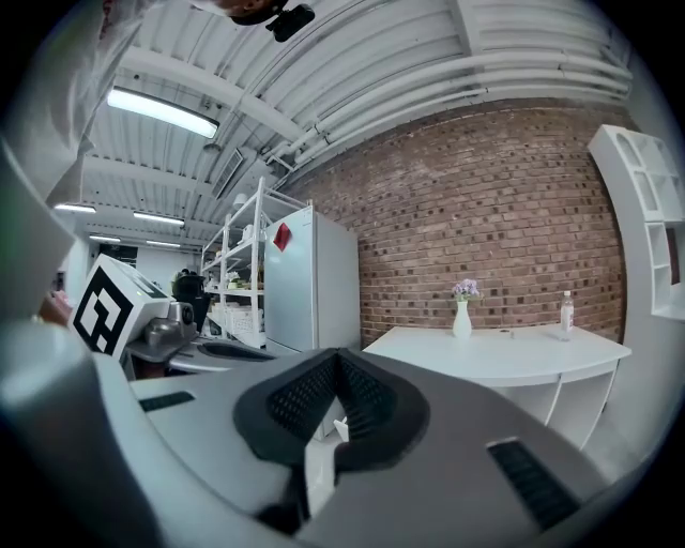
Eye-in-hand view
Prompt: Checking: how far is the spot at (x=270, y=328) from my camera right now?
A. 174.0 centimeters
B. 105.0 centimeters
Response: B

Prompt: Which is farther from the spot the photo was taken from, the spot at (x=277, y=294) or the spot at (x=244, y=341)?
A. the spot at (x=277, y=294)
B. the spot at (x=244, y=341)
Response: B

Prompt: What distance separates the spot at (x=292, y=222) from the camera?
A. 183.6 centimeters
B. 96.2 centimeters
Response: B

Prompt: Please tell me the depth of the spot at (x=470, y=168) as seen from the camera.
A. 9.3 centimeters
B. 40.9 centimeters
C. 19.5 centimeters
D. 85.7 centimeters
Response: D

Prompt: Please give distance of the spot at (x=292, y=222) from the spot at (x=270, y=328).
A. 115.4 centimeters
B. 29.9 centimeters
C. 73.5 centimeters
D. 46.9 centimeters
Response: C

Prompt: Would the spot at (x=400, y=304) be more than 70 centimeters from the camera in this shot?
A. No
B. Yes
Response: B

